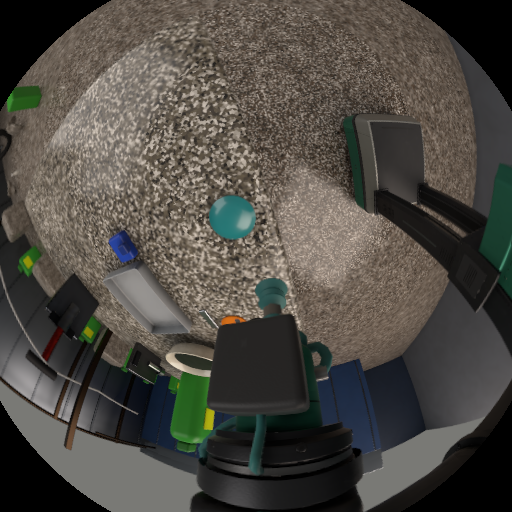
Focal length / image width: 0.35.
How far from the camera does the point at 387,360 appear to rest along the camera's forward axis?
287.3 centimetres

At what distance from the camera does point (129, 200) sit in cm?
22.5

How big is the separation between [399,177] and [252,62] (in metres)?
1.009

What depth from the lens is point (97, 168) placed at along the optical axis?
18.7 centimetres

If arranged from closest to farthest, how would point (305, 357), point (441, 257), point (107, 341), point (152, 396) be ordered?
point (305, 357) < point (441, 257) < point (107, 341) < point (152, 396)

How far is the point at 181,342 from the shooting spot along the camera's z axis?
0.460 meters

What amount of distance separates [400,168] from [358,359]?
3.154m

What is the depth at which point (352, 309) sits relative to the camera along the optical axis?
1.608m

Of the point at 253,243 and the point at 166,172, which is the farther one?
the point at 253,243

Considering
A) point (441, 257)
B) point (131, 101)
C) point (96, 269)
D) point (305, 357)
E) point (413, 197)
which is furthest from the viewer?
point (413, 197)

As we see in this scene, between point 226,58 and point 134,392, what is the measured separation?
521.4 centimetres

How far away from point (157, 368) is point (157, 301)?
0.391m

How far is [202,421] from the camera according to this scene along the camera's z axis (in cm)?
40.8

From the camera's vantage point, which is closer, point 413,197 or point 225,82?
point 225,82

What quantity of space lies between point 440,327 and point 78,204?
12.859 feet

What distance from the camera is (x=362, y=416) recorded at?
1.588 metres

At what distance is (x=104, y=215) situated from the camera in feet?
0.773

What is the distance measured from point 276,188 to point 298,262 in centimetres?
56.4

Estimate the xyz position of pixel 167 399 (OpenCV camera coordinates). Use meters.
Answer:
(-1.965, 3.186, 2.671)

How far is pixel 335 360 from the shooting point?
7.867 feet

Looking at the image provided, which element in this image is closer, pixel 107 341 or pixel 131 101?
pixel 131 101

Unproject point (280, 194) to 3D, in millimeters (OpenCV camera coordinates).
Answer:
(145, -364, 1000)

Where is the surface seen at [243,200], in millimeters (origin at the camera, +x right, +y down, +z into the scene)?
(-17, -73, 226)
